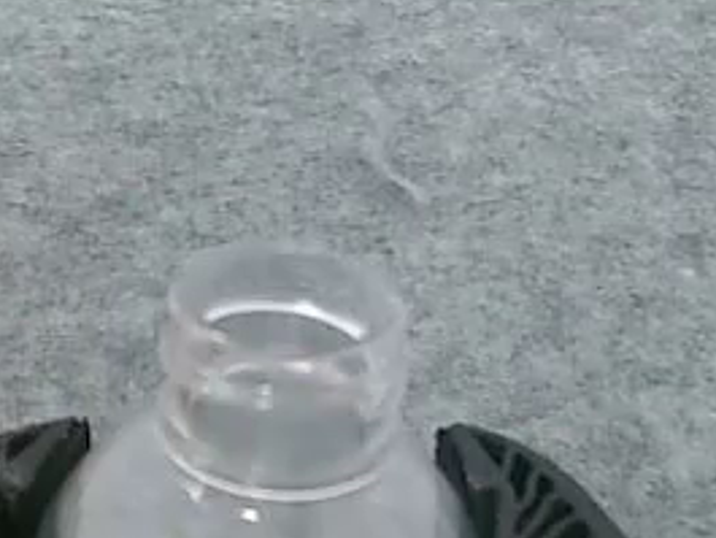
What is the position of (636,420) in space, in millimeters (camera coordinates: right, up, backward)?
(66, -36, -297)

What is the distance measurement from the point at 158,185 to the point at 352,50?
0.273 ft

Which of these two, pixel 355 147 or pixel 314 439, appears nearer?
pixel 314 439

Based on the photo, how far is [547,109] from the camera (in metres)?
0.37

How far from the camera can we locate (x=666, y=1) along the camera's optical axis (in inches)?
16.05

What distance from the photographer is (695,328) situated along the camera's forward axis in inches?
12.51

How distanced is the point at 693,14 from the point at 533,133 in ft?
0.28

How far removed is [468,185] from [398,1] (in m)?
0.08

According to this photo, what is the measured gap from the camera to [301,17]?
382 mm

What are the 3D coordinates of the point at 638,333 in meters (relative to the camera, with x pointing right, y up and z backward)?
(0.071, -0.016, -0.314)

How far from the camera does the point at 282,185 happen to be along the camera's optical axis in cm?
33.3

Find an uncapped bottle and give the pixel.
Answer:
[279,366]

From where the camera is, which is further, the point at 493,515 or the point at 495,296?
the point at 495,296

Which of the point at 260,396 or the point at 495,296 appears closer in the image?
the point at 260,396

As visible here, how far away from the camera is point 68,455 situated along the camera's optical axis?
12.2 centimetres

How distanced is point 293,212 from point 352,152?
3.0cm

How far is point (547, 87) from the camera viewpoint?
372 mm

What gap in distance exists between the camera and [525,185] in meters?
0.34
